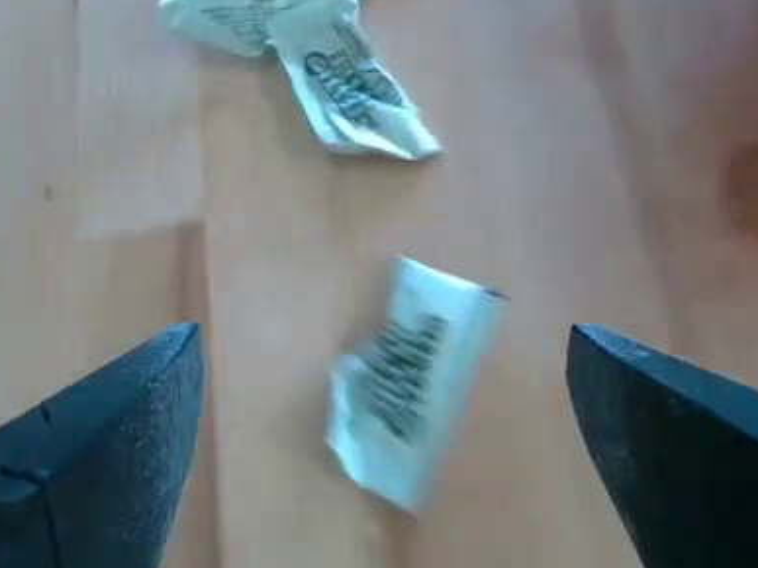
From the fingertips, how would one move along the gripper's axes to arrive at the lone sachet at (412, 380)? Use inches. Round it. 0 in right, 1 in down, 2 in forward.
